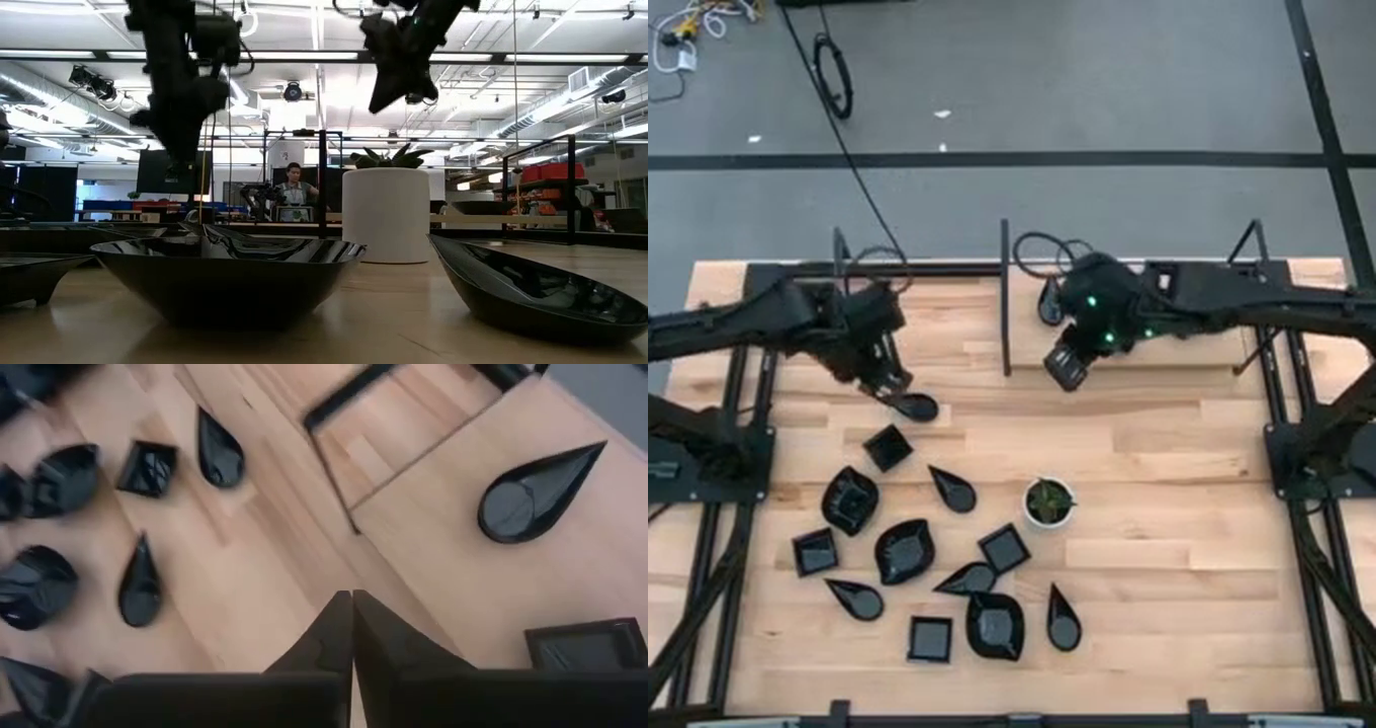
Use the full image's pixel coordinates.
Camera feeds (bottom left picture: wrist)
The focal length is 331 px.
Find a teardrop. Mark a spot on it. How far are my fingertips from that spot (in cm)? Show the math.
Where the fingertips would meet: at (354, 605), depth ≈ 10.9 cm
Teardrop: at (533, 493), depth ≈ 23.5 cm
Forward = object depth - fingertip depth = 23.5 - 10.9 = 12.6 cm
Right of the fingertips ≈ 14.0 cm
Down from the fingertips ≈ -5.9 cm
Total distance = sqrt(forward^2 + right^2 + down^2) = sqrt(12.6^2 + 14.0^2 + (-5.9)^2) = 19.7 cm
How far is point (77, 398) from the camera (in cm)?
42.0
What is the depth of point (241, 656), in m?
0.308
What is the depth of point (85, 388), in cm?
42.1
